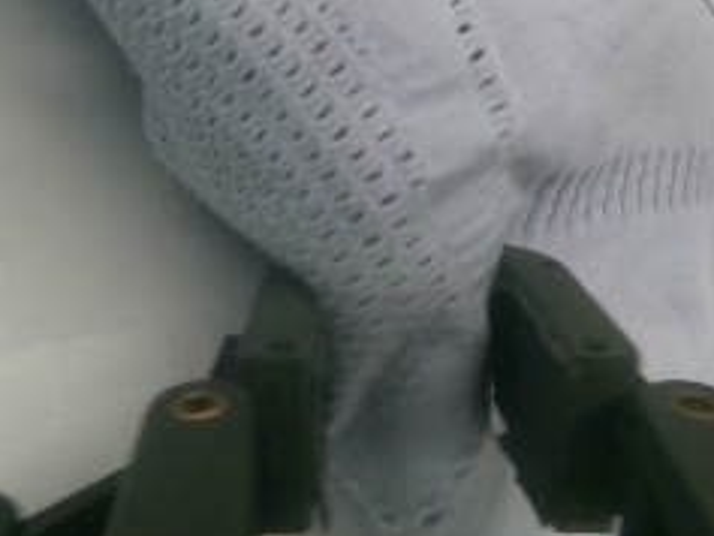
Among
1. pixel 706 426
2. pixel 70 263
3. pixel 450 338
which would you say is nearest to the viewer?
pixel 706 426

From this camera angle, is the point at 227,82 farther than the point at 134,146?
No

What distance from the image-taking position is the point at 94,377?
0.115 metres

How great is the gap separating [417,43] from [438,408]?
1.92 inches

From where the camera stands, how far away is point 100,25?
131 mm

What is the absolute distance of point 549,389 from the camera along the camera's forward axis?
7.7 centimetres

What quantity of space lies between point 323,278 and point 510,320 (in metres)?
0.026

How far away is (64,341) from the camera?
0.374 feet

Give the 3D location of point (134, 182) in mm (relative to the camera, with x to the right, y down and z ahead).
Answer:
(-44, -17, 127)

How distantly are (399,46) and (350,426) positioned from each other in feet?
0.174

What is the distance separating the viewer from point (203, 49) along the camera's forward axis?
76 millimetres

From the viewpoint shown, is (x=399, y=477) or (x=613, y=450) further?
(x=399, y=477)

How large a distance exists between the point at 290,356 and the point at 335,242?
0.016 m

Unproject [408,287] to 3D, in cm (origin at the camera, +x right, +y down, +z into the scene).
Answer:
(0.6, 0.2, 8.1)

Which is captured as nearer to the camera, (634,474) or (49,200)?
(634,474)

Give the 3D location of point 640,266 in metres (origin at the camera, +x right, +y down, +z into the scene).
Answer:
(0.067, 0.000, 0.155)

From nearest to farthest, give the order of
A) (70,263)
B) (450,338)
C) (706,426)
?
(706,426) → (450,338) → (70,263)

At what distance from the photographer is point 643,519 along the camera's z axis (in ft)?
0.213

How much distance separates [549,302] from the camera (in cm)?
8.6

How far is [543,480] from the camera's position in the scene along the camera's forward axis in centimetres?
7.8

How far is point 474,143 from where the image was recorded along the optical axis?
8.4 cm

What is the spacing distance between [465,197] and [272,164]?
25mm

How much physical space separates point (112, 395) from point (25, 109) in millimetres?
55
